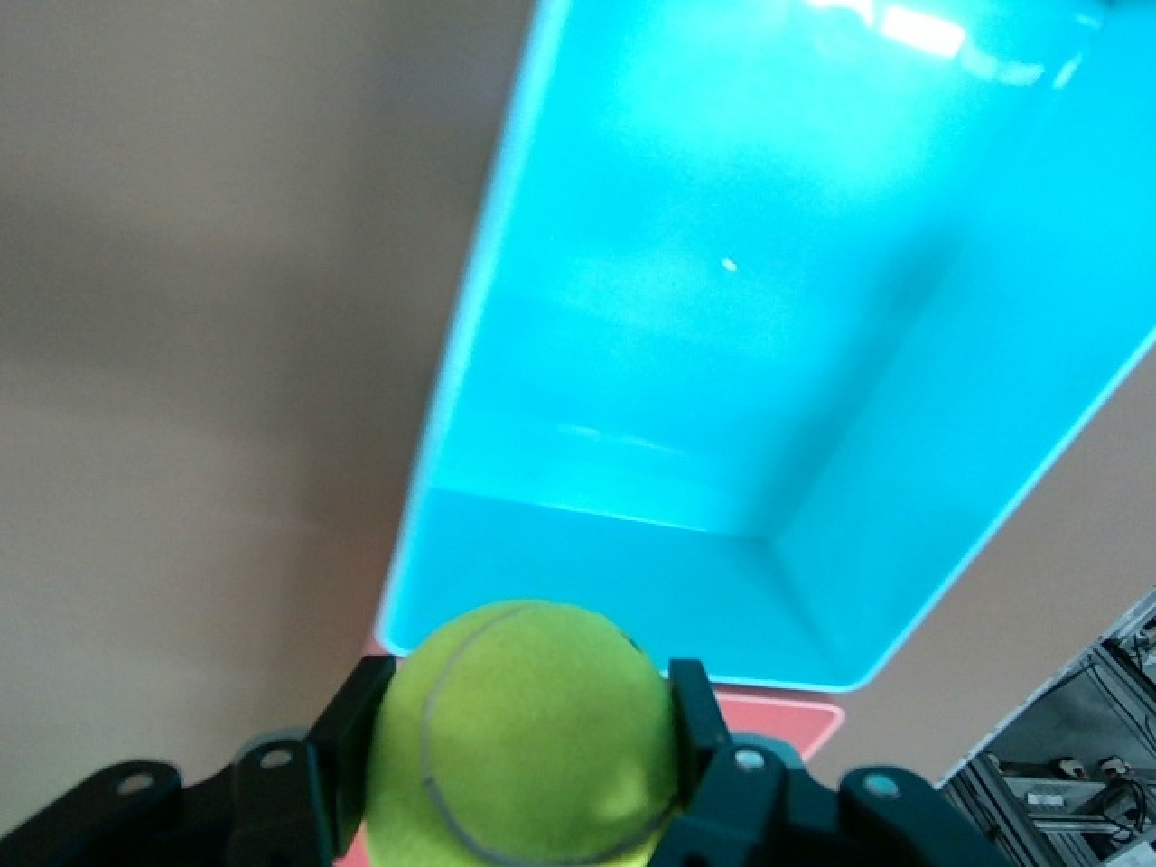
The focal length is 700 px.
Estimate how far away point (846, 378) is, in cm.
36.8
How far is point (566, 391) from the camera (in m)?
0.345
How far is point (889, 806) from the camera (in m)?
0.099
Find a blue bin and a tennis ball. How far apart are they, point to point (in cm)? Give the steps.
Blue bin: pixel (813, 270), depth ≈ 33.0 cm
Tennis ball: pixel (524, 750), depth ≈ 11.8 cm
Gap across the image ≈ 17.8 cm
Depth gap = 33.0 - 11.8 = 21.2 cm
Straight-line distance = sqrt(gap across the image^2 + depth gap^2) = sqrt(17.8^2 + 21.2^2) = 27.7 cm
